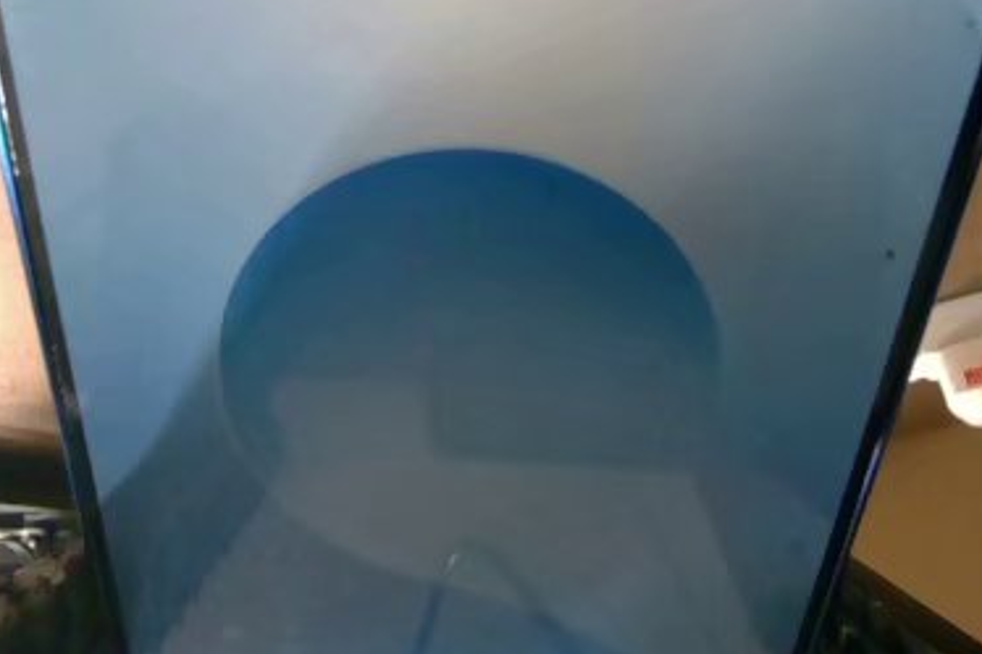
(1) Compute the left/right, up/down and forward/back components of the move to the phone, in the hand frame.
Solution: 0.1 in right, then 2.2 in up, then 0.3 in back
